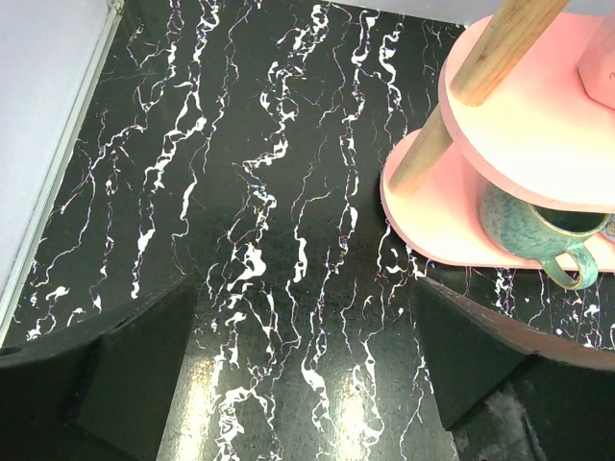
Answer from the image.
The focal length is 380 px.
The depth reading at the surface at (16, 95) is 0.405 metres.
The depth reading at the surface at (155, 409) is 0.109 metres.
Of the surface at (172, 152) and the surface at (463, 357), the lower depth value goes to the surface at (463, 357).
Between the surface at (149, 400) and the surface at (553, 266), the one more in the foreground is the surface at (149, 400).
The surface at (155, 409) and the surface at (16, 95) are 0.451 metres apart.
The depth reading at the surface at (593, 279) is 0.351 metres.
